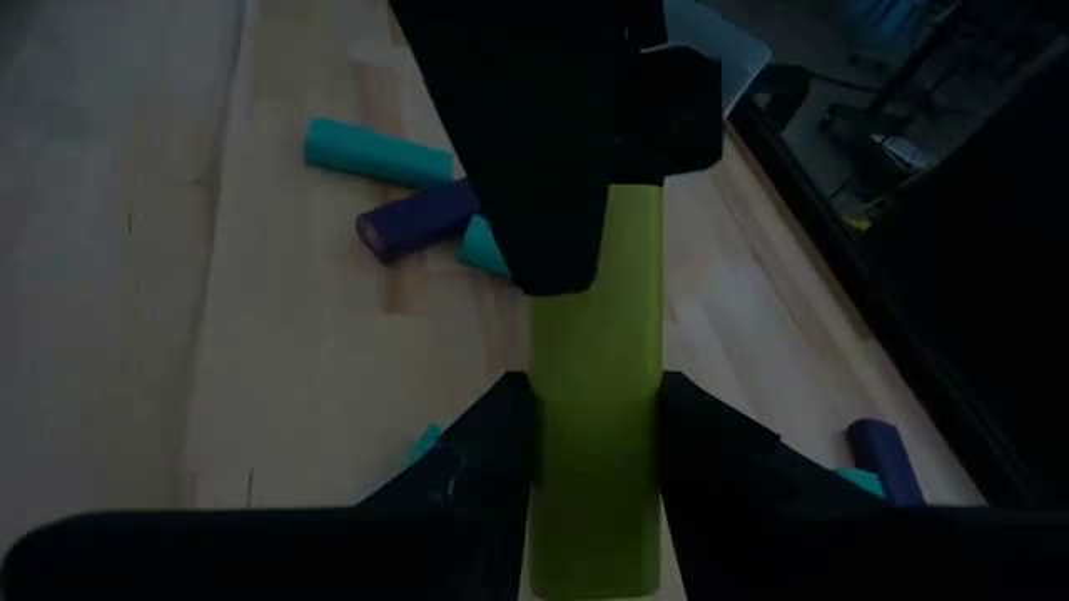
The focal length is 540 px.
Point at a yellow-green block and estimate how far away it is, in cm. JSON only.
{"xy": [595, 328], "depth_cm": 9.5}
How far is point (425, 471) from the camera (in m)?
0.065
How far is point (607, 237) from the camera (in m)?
0.095
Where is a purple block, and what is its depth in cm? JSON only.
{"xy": [425, 217], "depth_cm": 26.6}
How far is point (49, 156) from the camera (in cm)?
23.3
